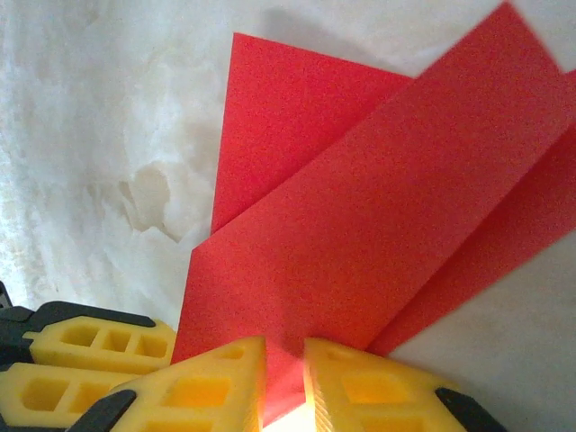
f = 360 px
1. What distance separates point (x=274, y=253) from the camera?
Roughly 9.2 cm
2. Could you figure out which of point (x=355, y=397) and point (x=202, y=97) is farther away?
Point (x=202, y=97)
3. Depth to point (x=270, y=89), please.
Roughly 8.7 cm
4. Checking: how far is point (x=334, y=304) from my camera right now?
Roughly 8.3 cm
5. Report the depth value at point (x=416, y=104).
Roughly 6.4 cm
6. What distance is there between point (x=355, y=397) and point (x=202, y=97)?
Roughly 8.9 cm
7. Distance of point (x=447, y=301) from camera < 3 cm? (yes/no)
No
